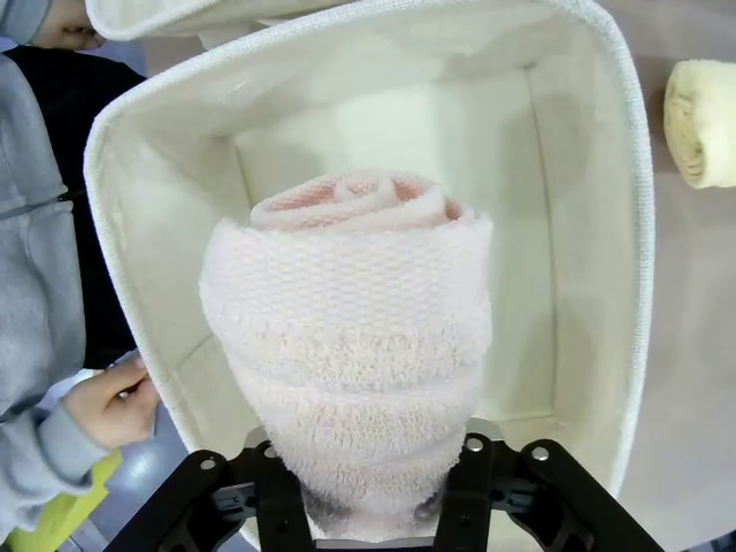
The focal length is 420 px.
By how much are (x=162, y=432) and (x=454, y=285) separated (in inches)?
72.71

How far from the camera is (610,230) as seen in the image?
15.2cm

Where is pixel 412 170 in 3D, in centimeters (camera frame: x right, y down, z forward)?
(2.9, -7.1, 25.8)

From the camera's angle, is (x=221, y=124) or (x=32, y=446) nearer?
(x=221, y=124)

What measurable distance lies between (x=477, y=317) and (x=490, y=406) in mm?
251

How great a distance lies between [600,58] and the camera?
11.1 centimetres

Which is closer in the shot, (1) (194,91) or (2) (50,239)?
(1) (194,91)

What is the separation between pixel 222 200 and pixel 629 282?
22.6 cm

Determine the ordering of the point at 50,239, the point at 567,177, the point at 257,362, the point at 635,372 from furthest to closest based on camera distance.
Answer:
the point at 50,239 > the point at 567,177 > the point at 635,372 > the point at 257,362

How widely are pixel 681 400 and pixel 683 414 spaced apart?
19mm

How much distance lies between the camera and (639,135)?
0.112 m

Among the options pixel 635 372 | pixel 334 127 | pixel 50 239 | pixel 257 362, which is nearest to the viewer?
pixel 257 362

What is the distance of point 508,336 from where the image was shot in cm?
28.6

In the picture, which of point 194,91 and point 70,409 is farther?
point 70,409

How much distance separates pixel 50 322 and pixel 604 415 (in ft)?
1.416

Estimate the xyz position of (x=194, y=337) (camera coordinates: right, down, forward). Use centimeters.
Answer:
(-9.4, 3.0, 21.4)

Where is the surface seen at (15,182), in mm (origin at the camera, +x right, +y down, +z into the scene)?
(-300, -86, 256)

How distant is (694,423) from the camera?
0.289 m

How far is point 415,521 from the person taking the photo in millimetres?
100

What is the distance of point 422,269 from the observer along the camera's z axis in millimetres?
77

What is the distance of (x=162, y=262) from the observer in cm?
19.5

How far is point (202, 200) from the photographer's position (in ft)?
0.749

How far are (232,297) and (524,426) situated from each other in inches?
11.44
